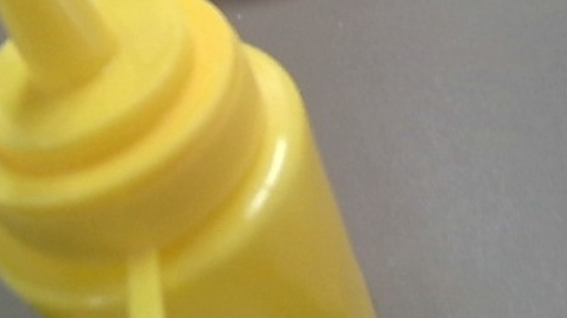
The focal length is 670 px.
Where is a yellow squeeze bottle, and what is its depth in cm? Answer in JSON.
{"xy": [130, 135], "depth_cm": 7.5}
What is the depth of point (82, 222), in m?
0.075
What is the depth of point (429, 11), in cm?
28.2
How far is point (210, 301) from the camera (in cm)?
8.3
